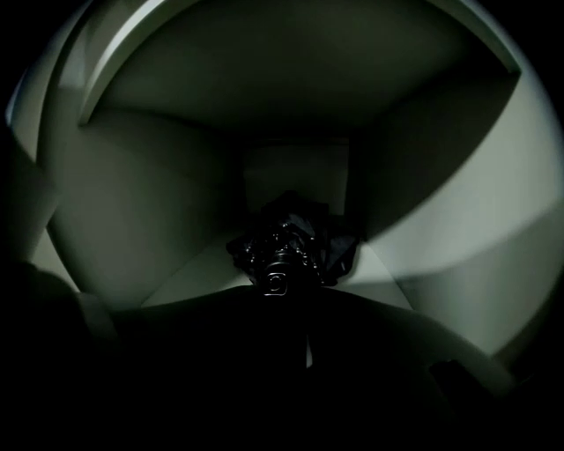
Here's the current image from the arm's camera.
The photo places the surface at (386, 153) at a depth of 15 cm.
Measured from the camera, the surface at (166, 224) is 14 cm away.
Of the surface at (263, 202) and the surface at (377, 232), the camera is closer to the surface at (377, 232).
